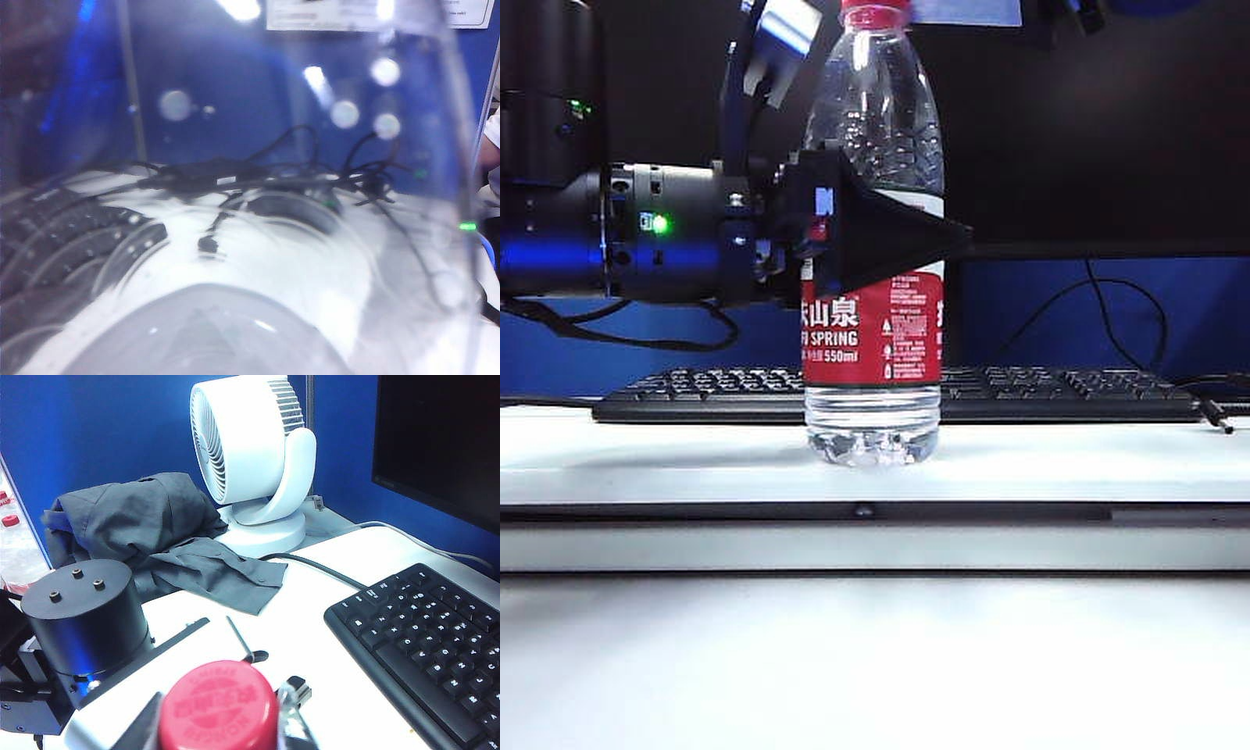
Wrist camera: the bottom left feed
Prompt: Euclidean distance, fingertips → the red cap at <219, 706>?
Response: Distance is 1.1 centimetres.

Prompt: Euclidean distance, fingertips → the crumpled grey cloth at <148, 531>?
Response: Distance is 44.1 centimetres.

